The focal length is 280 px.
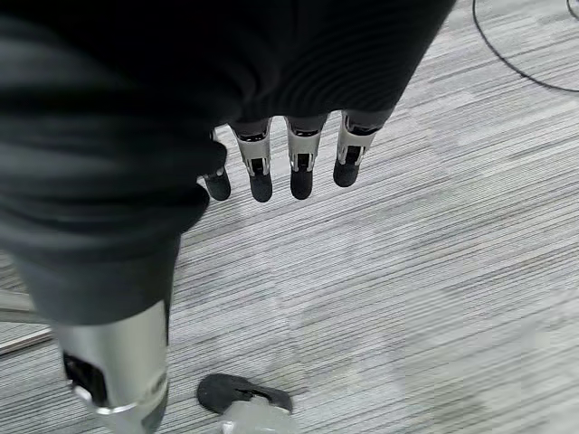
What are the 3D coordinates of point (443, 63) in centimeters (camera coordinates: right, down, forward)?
(39.4, -39.2, 67.1)

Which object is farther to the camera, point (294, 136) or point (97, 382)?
point (294, 136)

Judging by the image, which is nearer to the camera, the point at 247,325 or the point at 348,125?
the point at 348,125

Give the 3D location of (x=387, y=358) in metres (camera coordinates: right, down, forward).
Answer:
(0.211, 0.241, 0.540)

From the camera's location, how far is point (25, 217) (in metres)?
0.047

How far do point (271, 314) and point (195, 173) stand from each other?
21.79 inches

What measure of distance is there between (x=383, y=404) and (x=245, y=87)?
2.015 feet

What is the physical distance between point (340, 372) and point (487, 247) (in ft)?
1.233

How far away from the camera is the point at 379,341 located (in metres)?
0.549

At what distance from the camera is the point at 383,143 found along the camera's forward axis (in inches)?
25.32

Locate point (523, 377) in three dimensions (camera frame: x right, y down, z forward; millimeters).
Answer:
(439, 260, 502)

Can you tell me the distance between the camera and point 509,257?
1.811ft

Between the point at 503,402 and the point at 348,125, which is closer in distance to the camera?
the point at 348,125

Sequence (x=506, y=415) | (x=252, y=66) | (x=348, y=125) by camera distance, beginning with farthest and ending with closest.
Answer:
(x=506, y=415), (x=348, y=125), (x=252, y=66)

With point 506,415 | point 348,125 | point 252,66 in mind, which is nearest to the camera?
point 252,66

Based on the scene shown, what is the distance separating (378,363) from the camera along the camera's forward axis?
0.540m

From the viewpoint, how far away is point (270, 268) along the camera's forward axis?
60.8 centimetres

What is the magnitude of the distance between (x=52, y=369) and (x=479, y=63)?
1.181m

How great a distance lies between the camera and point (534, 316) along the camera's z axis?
52.1 cm

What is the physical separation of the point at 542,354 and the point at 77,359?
70.9 cm

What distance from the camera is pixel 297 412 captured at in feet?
1.770

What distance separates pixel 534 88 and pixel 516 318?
1.663ft

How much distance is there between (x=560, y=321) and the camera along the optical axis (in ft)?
1.683
